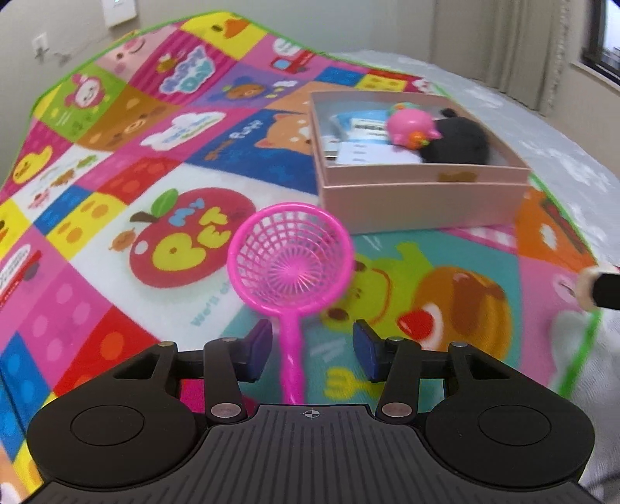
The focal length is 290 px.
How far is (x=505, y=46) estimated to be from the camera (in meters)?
1.012

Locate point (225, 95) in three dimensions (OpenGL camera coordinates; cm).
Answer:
(-18.3, 34.3, -53.4)

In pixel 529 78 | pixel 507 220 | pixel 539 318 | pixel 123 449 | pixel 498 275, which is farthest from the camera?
pixel 529 78

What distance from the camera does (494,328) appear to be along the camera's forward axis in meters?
0.174

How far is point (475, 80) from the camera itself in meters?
1.273

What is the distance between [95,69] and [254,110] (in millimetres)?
487

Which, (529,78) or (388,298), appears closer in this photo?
(388,298)

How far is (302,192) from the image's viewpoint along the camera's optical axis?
0.945 ft

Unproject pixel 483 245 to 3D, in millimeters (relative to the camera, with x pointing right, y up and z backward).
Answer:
(157, 9, -232)

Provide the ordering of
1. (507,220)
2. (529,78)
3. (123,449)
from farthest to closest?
1. (529,78)
2. (507,220)
3. (123,449)

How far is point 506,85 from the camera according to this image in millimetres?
1140

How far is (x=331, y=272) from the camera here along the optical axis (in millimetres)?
190

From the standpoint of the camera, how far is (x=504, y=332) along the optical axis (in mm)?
171

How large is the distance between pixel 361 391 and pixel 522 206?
0.274 meters

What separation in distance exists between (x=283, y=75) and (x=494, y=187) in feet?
1.856

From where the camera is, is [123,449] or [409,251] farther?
[409,251]

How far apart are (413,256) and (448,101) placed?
25.7 centimetres

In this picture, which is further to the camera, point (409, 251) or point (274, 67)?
point (274, 67)

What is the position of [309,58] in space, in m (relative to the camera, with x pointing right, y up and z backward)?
(-0.004, 0.502, -0.616)

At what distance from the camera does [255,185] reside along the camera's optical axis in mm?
299

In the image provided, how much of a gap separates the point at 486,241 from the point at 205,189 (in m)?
0.292

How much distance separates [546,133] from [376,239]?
595 mm

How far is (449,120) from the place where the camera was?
0.837 feet
